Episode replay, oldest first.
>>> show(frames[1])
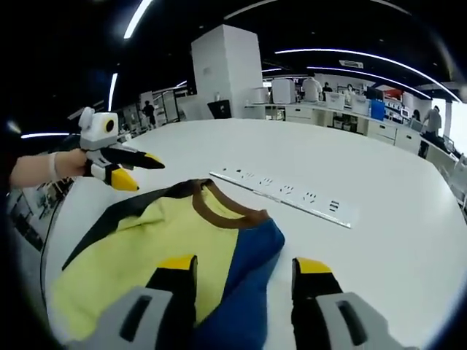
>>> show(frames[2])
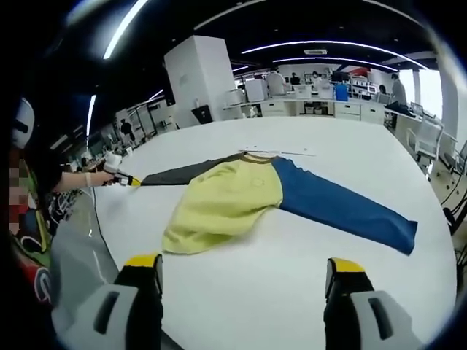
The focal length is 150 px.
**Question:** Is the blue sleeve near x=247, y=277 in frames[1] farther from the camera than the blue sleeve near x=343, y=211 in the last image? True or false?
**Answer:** false

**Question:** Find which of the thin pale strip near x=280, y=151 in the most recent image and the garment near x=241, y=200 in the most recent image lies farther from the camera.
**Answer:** the thin pale strip

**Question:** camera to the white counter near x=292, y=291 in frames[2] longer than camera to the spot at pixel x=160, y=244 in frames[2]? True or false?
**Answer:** false

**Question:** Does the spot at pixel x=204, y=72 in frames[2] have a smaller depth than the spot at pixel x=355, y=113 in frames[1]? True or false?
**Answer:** false

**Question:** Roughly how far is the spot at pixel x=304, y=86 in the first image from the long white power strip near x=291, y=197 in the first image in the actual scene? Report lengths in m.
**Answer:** 4.21 meters

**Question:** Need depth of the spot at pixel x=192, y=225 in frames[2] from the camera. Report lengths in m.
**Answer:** 0.26 meters

